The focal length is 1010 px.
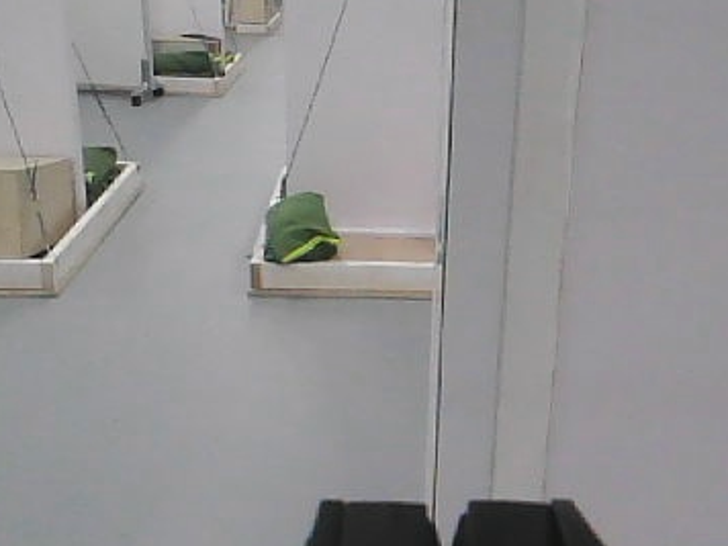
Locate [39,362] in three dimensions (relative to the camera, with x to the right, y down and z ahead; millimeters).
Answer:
(-733, 207, 2369)

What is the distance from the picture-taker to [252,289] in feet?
9.249

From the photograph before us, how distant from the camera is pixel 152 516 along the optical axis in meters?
1.784

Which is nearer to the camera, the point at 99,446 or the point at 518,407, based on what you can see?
the point at 518,407

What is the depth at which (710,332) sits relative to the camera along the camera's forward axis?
54.9 centimetres

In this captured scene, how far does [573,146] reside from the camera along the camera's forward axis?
0.513m

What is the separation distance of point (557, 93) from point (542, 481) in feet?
0.739

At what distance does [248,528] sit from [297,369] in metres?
0.647

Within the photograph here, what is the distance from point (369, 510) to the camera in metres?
0.132

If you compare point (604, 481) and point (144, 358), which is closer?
point (604, 481)

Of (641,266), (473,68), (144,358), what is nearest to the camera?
(473,68)

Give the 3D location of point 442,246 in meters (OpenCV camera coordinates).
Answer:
(0.040, -0.014, 0.520)

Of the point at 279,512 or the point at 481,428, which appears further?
the point at 279,512

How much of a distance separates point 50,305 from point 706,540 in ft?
7.651

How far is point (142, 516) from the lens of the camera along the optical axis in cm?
178.3

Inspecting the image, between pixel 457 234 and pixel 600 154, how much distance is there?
8.5 centimetres

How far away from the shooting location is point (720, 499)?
0.582 meters

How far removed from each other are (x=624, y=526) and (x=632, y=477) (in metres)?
0.033

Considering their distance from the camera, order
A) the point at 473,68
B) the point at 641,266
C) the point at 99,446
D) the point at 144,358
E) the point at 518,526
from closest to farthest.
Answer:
1. the point at 518,526
2. the point at 473,68
3. the point at 641,266
4. the point at 99,446
5. the point at 144,358

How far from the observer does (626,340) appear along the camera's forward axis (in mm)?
550

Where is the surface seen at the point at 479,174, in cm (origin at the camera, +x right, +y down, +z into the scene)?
(5.8, -4.9, 50.7)

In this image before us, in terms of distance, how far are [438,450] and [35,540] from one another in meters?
1.336

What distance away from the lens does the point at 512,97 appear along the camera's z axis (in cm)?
49.7
